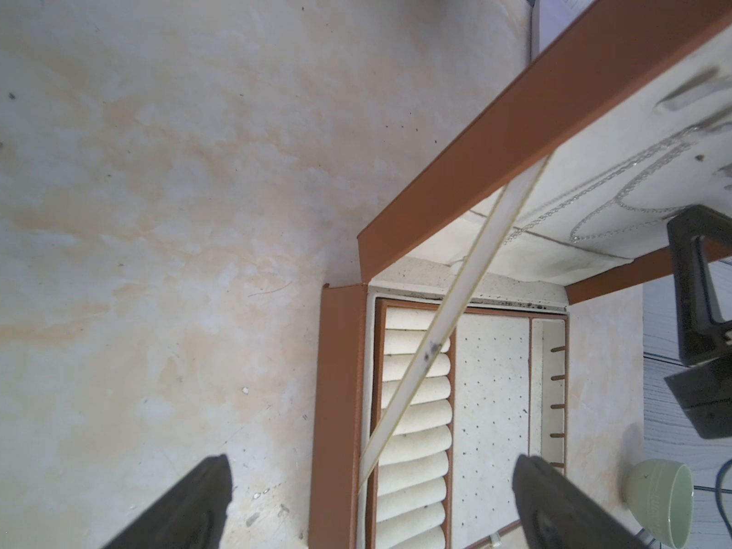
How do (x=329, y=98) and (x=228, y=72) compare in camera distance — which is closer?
(x=228, y=72)

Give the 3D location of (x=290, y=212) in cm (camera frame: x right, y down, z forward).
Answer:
(-5.1, -3.9, 21.0)

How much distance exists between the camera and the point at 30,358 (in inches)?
5.46

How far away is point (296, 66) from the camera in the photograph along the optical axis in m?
0.219

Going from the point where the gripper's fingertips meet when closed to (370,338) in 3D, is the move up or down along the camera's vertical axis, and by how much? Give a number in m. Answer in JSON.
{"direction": "up", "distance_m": 0.022}

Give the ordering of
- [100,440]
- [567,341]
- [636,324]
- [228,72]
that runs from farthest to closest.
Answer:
[636,324]
[567,341]
[228,72]
[100,440]

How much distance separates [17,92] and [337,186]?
0.166 meters

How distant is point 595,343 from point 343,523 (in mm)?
446

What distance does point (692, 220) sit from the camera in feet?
0.534

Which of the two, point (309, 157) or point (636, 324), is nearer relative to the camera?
point (309, 157)

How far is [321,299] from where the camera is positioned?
0.708 ft

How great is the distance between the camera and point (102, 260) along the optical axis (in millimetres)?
155

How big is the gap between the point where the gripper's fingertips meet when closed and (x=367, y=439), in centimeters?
7.1

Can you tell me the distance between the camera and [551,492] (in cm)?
7.3

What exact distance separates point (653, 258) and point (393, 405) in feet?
0.785

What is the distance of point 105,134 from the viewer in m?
0.160

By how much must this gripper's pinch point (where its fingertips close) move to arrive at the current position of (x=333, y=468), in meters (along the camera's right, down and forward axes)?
(-0.019, 0.054, 0.085)

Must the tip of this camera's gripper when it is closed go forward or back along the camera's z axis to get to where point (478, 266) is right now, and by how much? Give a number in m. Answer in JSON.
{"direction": "forward", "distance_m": 0.020}

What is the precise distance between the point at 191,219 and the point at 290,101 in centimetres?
10.2

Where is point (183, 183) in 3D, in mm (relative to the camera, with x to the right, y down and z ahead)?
(-105, -49, 177)

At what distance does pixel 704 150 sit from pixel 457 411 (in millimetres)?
168

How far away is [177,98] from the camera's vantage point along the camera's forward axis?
17.9cm

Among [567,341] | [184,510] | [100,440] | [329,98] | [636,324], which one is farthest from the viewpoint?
[636,324]

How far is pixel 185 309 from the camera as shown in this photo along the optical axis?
17.3cm

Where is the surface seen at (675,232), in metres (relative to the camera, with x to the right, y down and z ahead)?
(0.167, -0.021, 0.169)

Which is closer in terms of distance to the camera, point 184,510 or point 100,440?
point 184,510

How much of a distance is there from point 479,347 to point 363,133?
17.5 centimetres
